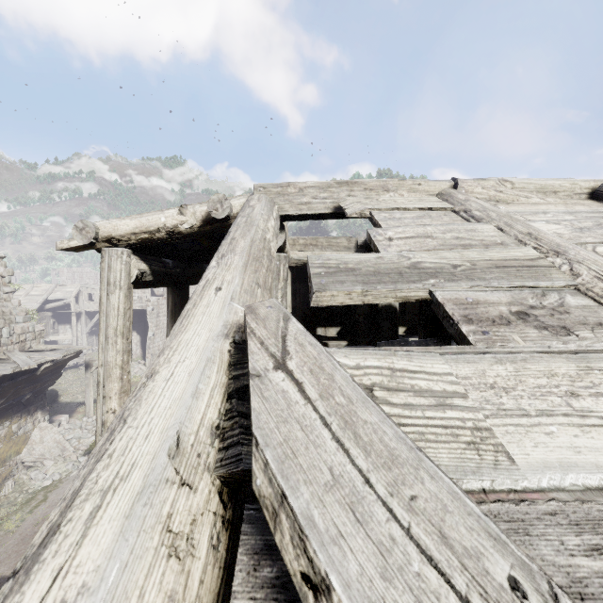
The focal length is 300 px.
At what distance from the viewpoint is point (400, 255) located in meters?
2.40

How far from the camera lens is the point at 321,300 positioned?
2.02m

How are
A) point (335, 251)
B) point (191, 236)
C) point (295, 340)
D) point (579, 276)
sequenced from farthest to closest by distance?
point (335, 251)
point (191, 236)
point (579, 276)
point (295, 340)

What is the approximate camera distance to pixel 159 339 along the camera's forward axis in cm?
3141

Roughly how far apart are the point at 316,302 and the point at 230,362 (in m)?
0.85

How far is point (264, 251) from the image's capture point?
8.20 ft

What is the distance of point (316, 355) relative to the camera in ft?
3.79

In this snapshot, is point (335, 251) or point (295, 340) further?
point (335, 251)

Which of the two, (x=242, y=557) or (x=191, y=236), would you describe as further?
(x=191, y=236)

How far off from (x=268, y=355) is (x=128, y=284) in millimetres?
4031

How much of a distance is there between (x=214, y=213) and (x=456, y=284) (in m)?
3.08

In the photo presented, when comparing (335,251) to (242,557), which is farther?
(335,251)

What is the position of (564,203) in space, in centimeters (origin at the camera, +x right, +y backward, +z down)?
(328, -376, -123)

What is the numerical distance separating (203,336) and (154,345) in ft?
107

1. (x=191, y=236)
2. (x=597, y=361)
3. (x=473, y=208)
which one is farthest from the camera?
(x=191, y=236)

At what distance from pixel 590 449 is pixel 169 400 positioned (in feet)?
4.73

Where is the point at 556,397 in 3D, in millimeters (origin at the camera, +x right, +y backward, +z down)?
(1010, -1194, 379)

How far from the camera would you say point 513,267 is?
2.17 m

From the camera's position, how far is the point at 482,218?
3.02 meters

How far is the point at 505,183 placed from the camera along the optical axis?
12.8ft

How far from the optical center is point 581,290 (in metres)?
1.94

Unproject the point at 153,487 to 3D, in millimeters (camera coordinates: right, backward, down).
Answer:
(-399, -812, 501)

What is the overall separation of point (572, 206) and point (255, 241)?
384cm
